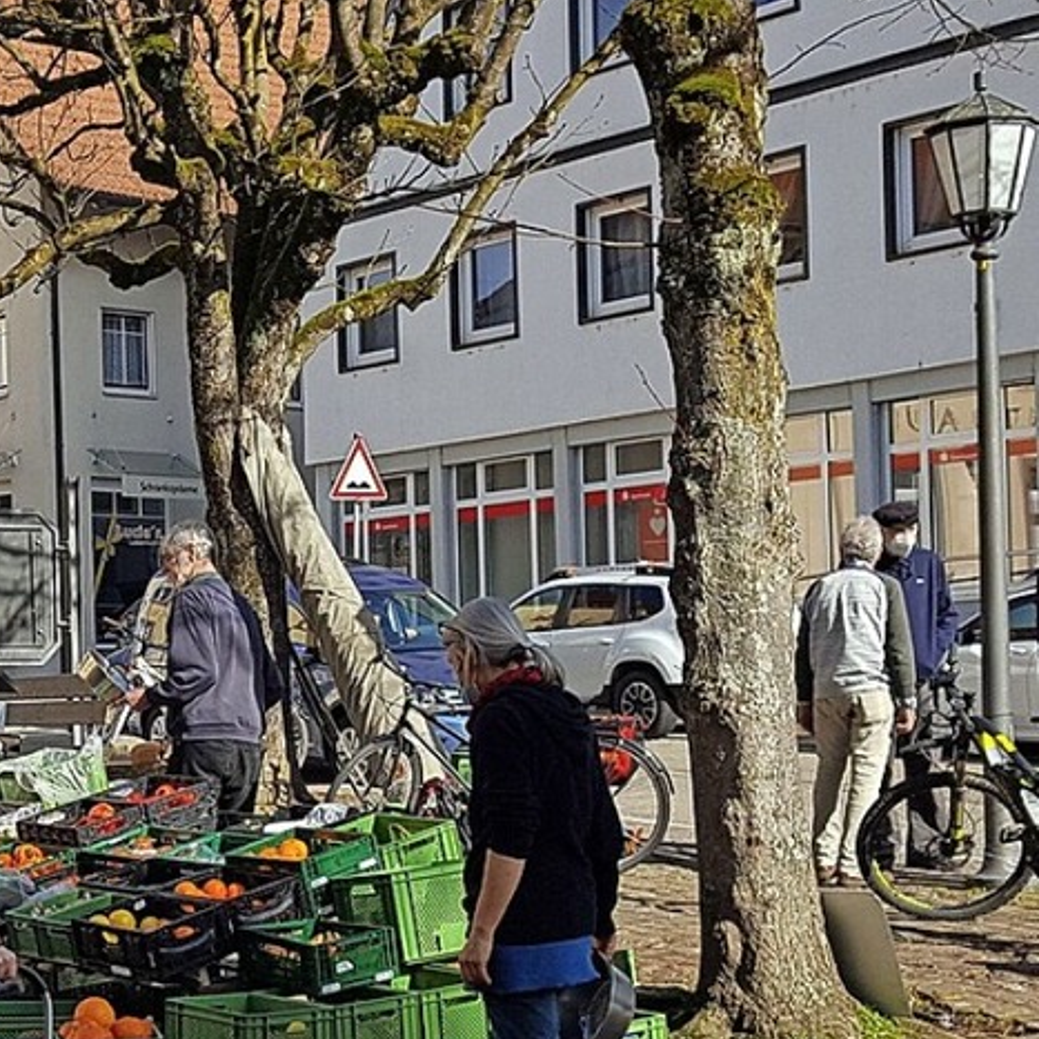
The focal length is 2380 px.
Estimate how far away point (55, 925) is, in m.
8.438
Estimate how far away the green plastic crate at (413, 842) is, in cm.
946.9
